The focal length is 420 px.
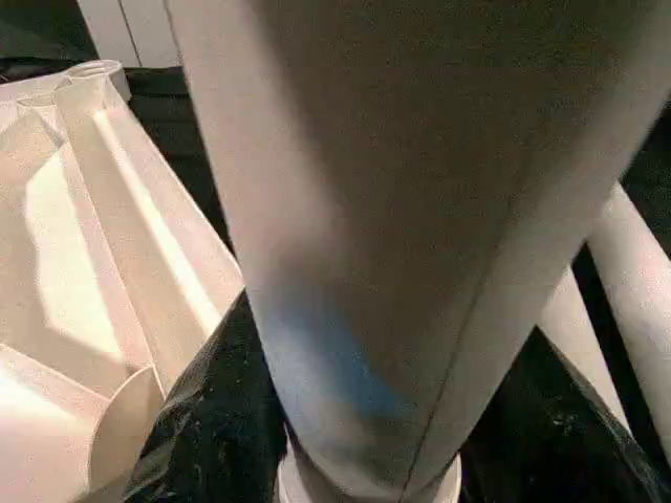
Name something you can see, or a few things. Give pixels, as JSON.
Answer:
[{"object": "leg", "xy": [398, 209]}]

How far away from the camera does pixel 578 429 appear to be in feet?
0.20

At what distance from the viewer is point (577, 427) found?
6.2cm
